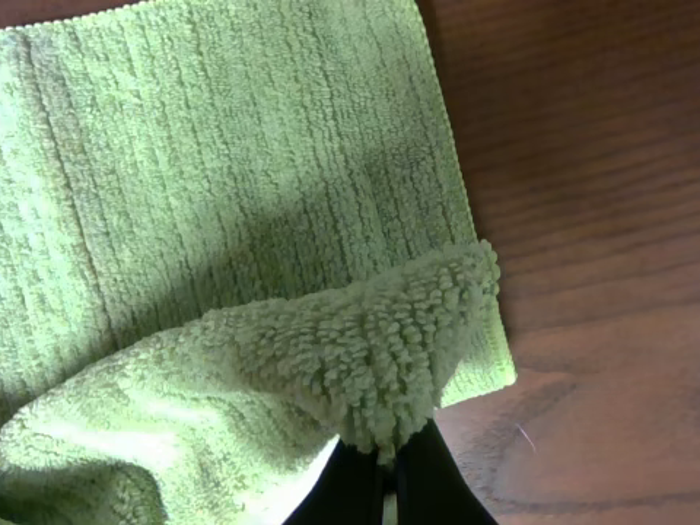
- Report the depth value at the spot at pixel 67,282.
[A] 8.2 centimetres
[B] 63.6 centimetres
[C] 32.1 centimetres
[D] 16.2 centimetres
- [D] 16.2 centimetres
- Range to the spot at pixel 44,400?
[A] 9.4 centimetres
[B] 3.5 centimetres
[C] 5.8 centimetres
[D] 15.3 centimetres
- [D] 15.3 centimetres
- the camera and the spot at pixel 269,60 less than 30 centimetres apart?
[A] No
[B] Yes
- [B] Yes
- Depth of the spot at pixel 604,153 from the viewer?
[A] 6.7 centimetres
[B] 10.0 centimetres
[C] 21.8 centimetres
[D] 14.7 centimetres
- [D] 14.7 centimetres
